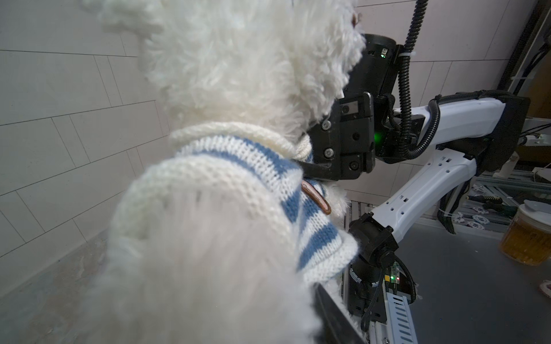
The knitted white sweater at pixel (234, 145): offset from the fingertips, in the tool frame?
0.011 meters left, 0.066 meters up and 0.012 meters forward
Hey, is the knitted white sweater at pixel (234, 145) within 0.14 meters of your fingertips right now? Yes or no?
Yes
